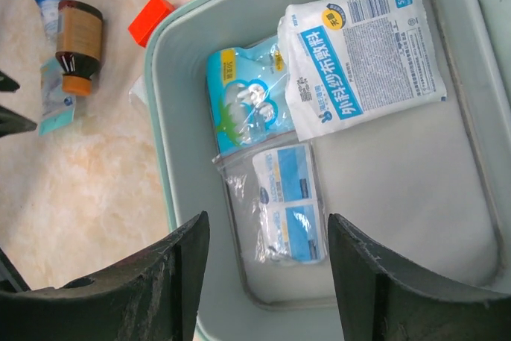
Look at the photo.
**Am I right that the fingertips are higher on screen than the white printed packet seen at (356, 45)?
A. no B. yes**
A

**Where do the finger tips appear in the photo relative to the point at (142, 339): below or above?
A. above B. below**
A

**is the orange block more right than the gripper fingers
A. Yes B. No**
B

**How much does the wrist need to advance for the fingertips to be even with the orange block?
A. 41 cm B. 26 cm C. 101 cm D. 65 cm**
B

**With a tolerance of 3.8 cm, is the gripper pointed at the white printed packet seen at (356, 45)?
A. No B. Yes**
A

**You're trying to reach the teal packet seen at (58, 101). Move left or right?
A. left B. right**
A

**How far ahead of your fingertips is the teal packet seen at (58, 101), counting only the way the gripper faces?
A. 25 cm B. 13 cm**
A

